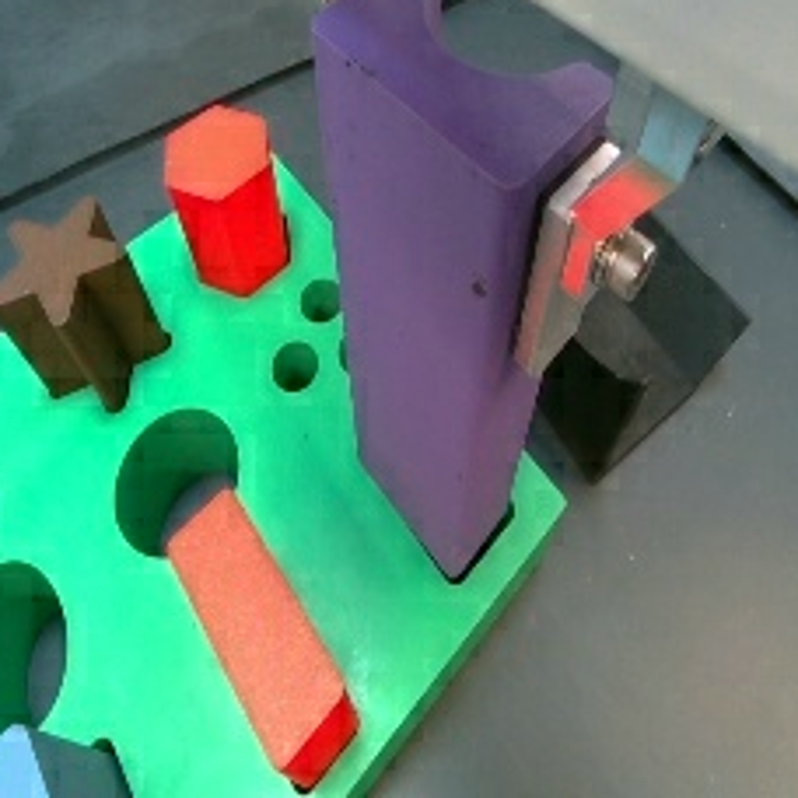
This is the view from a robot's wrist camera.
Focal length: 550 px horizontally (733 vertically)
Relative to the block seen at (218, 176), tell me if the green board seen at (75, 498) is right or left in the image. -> left
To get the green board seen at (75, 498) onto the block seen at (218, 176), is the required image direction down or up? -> up
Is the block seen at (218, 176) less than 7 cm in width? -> yes
